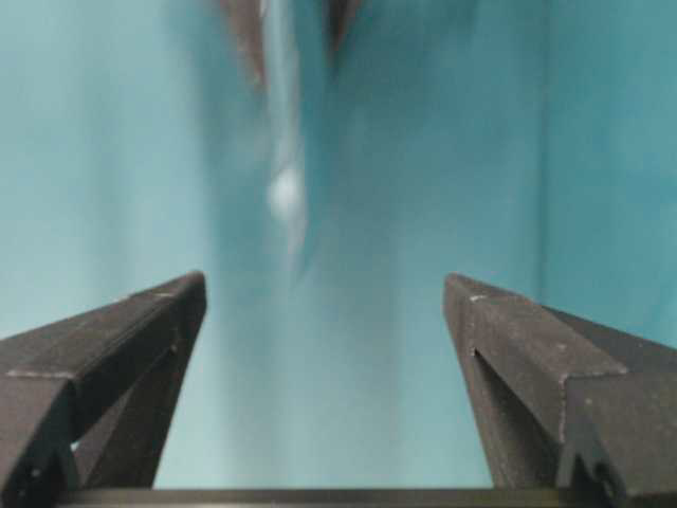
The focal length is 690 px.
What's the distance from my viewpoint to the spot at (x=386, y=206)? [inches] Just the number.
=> 15.0
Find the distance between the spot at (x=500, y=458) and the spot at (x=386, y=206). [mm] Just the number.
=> 270
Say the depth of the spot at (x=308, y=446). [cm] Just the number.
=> 41.4
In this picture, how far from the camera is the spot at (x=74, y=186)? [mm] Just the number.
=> 359
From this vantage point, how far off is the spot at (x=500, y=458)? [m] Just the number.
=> 0.119
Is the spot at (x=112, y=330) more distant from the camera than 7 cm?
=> Yes.
